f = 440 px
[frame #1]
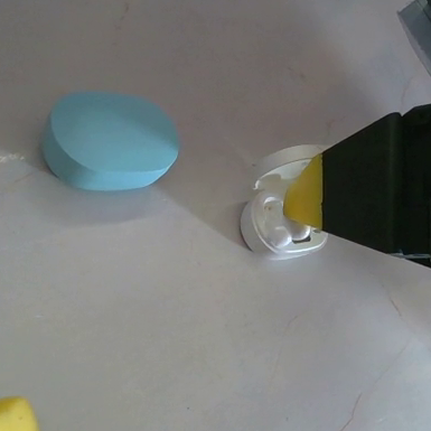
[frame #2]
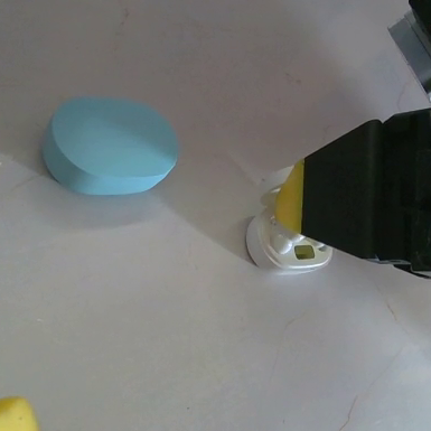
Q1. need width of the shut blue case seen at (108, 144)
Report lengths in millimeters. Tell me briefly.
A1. I'd put it at 61 mm.

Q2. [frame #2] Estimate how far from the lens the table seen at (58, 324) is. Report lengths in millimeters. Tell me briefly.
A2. Its depth is about 178 mm.

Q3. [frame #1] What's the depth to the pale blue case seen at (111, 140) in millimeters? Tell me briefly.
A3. 188 mm.

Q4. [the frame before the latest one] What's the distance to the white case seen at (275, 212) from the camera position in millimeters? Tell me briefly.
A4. I'd estimate 245 mm.

